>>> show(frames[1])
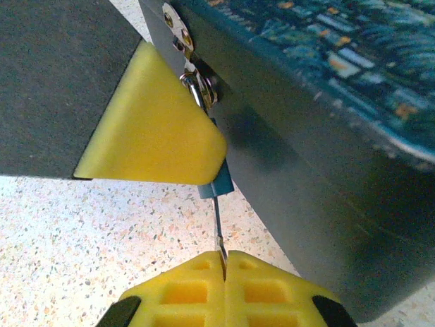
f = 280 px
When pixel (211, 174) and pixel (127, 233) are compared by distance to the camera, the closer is pixel (211, 174).
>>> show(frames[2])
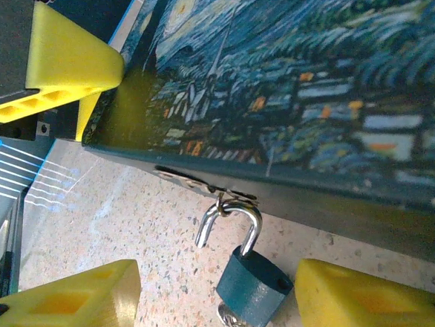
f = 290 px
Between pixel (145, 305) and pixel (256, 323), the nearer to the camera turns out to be pixel (256, 323).
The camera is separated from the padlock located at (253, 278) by 0.105 m.
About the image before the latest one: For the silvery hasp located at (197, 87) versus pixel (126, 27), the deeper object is the silvery hasp located at (197, 87).
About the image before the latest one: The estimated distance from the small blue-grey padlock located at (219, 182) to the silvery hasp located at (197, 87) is 0.036 m.
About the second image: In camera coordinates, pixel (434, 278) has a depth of 0.086 m.
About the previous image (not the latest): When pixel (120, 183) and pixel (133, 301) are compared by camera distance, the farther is pixel (120, 183).
